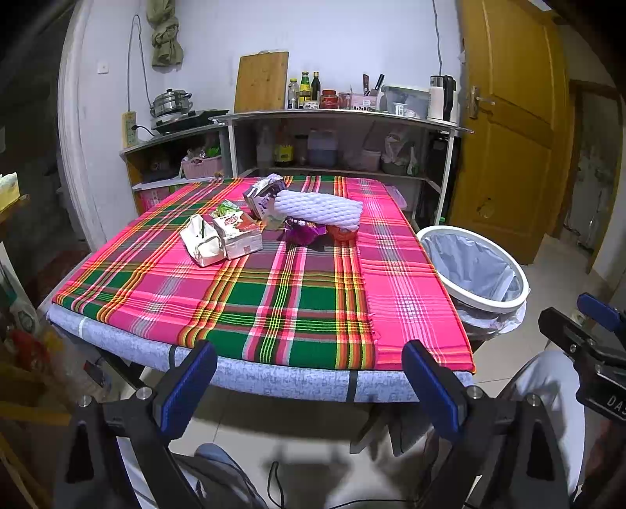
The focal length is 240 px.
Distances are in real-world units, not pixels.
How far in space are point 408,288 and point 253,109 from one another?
1.40m

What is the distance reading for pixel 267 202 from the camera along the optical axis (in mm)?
396

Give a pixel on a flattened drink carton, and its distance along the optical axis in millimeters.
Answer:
(239, 235), 295 millimeters

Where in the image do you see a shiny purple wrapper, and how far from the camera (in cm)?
(303, 233), 30.9 cm

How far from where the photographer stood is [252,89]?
42.84 inches

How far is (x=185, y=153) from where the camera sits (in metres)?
1.11

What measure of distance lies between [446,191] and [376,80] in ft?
2.54

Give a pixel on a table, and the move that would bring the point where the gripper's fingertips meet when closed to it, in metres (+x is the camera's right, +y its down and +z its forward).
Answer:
[274,376], offset (-0.029, 0.049, 0.051)

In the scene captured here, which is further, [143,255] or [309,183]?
[309,183]

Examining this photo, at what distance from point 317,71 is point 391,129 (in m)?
0.58

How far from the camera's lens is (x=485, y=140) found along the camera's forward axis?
33.26 inches

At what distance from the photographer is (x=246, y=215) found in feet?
1.09

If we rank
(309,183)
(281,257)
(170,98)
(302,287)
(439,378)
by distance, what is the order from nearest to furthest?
(439,378) < (302,287) < (281,257) < (309,183) < (170,98)

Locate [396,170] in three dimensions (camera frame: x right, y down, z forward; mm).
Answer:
(476, -570, 1189)

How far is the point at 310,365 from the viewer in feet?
0.60

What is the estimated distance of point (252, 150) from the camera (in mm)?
1219

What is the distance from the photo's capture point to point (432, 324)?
213mm

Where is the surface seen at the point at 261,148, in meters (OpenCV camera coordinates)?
(-0.276, -0.708, 1.209)

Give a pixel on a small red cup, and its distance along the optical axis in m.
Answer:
(342, 233), 0.329 m

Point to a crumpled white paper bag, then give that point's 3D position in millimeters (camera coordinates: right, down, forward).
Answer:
(202,241), at (-141, -42, 289)

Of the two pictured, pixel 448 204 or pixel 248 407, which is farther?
pixel 448 204

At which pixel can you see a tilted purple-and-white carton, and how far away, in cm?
(263,196), 38.6 cm

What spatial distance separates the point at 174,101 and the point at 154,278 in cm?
150.0
